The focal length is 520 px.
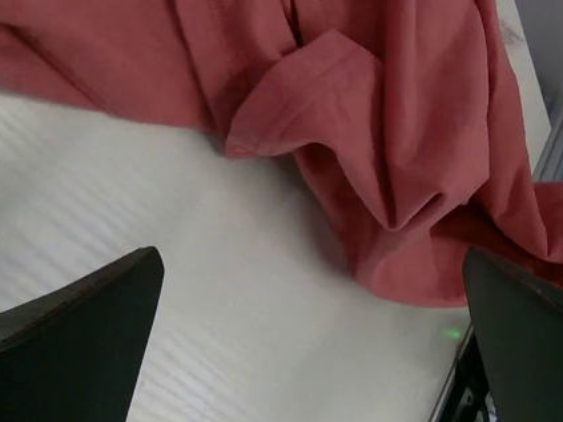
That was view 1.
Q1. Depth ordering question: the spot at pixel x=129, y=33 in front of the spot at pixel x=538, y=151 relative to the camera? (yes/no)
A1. Yes

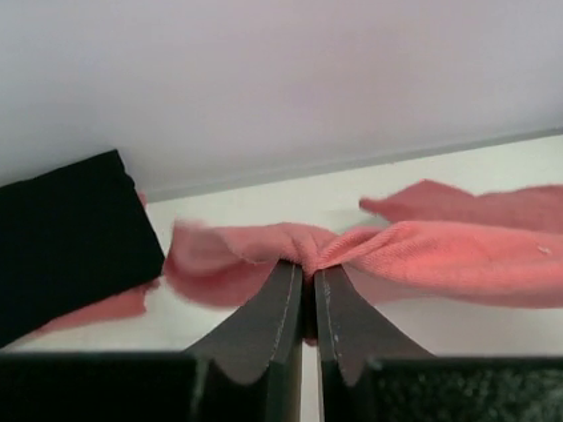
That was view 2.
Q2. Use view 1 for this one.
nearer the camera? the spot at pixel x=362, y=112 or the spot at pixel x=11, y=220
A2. The spot at pixel x=11, y=220 is nearer.

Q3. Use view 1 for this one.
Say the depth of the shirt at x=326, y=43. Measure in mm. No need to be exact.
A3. Somewhere near 229 millimetres.

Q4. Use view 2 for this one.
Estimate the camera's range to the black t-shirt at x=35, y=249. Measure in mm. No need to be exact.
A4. It's about 714 millimetres away.

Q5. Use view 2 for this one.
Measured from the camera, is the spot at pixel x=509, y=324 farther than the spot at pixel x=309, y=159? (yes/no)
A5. No

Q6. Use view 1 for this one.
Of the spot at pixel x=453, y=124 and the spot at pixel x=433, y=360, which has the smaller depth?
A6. The spot at pixel x=453, y=124, I think.

